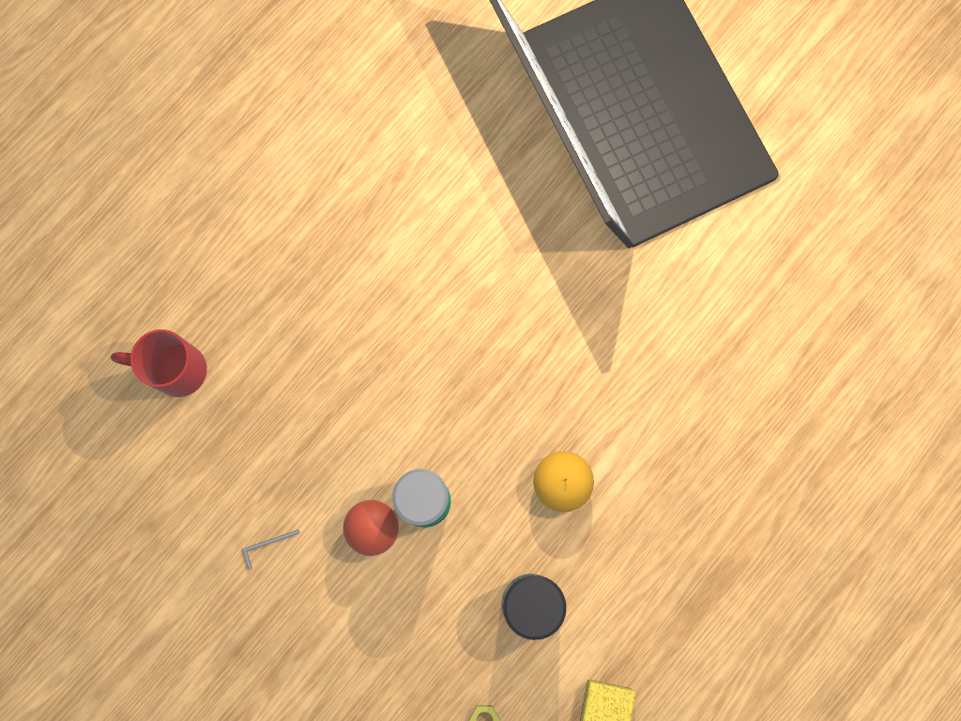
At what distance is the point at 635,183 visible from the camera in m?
1.484

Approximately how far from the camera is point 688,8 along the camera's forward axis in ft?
5.016

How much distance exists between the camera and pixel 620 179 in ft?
4.872

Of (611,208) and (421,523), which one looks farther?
(611,208)

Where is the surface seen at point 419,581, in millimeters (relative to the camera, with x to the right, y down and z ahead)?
(-78, 280, 1409)

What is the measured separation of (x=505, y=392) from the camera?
145.0 centimetres

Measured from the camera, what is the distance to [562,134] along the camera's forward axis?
129.2cm

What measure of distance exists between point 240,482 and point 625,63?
2.490ft

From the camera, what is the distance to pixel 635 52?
151.6 centimetres

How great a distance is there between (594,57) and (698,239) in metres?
0.287

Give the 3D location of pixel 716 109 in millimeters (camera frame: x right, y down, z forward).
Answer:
(319, -339, 1503)

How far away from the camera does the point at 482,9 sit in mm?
1541

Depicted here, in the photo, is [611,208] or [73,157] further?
[73,157]

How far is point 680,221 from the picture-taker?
4.843ft

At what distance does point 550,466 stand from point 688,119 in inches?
20.12

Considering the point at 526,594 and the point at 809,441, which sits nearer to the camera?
the point at 526,594

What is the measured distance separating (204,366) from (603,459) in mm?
531
